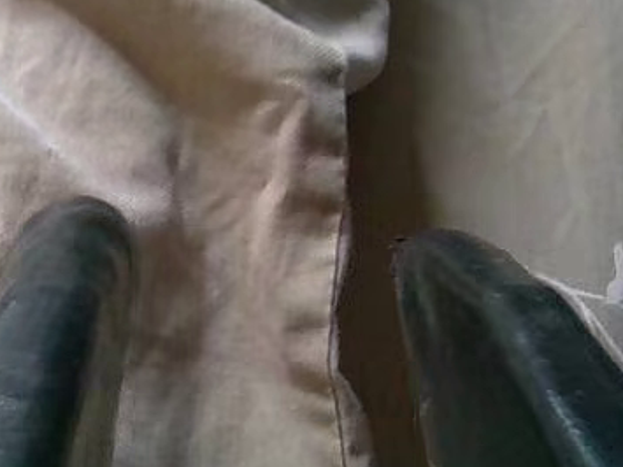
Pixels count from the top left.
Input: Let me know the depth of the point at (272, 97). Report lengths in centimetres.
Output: I'd estimate 15.7 centimetres.
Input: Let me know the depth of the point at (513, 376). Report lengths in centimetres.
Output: I'd estimate 6.8 centimetres.
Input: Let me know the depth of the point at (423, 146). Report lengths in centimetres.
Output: I'd estimate 29.2 centimetres.
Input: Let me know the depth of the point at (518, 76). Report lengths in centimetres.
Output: I'd estimate 30.6 centimetres.
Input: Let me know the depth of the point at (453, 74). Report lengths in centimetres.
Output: I'd estimate 30.3 centimetres.
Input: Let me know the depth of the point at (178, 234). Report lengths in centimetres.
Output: I'd estimate 15.4 centimetres.
